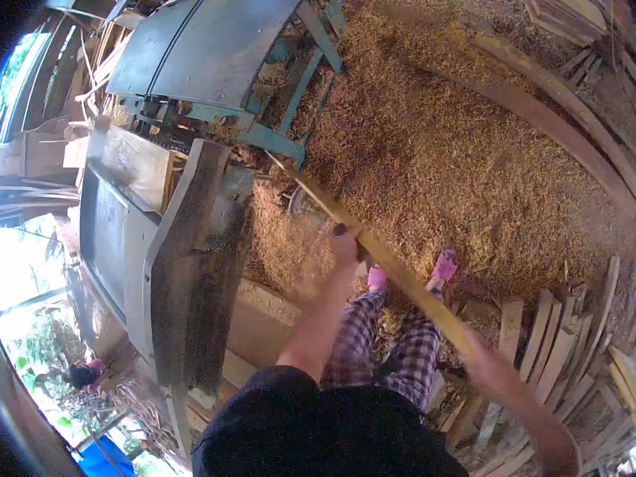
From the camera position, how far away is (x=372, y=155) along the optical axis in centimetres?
105.8

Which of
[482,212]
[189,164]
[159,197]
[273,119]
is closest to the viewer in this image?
[189,164]

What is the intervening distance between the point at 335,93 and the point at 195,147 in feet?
2.97

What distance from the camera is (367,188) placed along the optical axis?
1.08 meters

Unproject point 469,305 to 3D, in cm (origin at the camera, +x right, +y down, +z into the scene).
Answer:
(72.9, 32.8, 99.4)

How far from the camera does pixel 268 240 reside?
1.32 m

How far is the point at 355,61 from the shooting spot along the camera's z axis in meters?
0.93

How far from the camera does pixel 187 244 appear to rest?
39.9 cm

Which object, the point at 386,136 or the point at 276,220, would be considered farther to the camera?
the point at 276,220

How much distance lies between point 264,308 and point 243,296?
13.9 cm

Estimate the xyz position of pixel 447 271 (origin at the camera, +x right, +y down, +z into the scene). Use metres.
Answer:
(0.586, 0.149, 0.996)

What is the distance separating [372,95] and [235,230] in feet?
3.13

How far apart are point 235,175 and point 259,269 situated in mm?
683

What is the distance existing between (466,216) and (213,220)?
3.390 feet

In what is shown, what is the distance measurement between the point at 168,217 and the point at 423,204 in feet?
3.29

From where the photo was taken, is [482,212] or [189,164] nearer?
[189,164]

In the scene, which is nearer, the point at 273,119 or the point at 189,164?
the point at 189,164

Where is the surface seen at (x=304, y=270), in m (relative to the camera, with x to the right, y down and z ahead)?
(-0.072, 0.168, 1.306)

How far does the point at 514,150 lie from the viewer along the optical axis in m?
0.85

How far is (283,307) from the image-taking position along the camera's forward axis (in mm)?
1312

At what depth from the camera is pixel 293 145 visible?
1060 millimetres

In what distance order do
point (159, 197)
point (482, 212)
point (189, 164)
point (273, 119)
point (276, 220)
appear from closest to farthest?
1. point (189, 164)
2. point (159, 197)
3. point (273, 119)
4. point (482, 212)
5. point (276, 220)

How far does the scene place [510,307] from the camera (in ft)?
2.93
